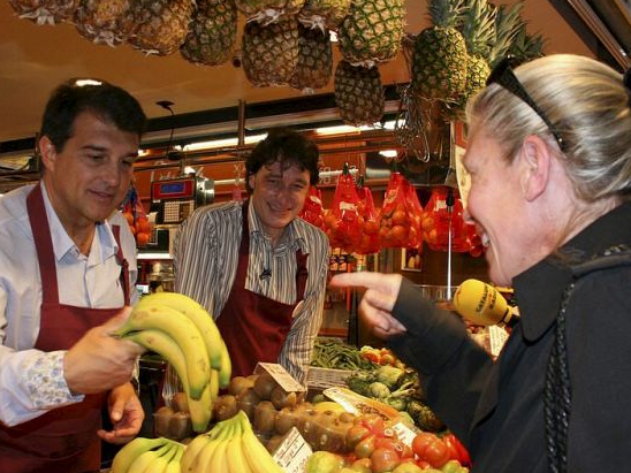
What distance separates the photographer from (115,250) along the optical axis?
116 inches

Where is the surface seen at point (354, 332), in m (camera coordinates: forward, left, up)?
(10.45, -0.58, -1.43)

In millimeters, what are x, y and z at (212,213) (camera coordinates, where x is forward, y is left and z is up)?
(4126, 612, 136)

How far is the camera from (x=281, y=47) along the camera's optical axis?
108 inches

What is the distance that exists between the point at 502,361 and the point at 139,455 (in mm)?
1183

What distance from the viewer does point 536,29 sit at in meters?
5.31

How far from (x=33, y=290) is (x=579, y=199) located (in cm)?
190

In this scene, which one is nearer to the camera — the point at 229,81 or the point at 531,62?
the point at 531,62

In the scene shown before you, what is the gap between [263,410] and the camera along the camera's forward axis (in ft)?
8.26

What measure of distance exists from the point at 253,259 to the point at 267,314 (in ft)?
1.11

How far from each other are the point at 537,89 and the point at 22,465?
2.15 meters

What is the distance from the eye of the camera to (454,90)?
3.30m

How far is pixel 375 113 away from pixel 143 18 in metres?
1.51

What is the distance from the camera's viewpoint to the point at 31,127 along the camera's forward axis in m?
9.54

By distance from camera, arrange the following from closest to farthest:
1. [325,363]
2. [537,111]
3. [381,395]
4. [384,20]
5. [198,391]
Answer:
[537,111] < [198,391] < [384,20] < [381,395] < [325,363]

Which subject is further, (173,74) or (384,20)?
(173,74)

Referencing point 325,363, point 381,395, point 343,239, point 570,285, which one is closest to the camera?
point 570,285

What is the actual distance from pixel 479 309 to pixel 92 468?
199 cm

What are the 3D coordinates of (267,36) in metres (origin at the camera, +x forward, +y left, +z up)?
(2.75, 0.19, 0.79)

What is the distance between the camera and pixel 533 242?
1477 millimetres

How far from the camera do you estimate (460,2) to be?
3498 mm

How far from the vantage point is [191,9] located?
2.46 m

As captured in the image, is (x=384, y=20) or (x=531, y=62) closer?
(x=531, y=62)
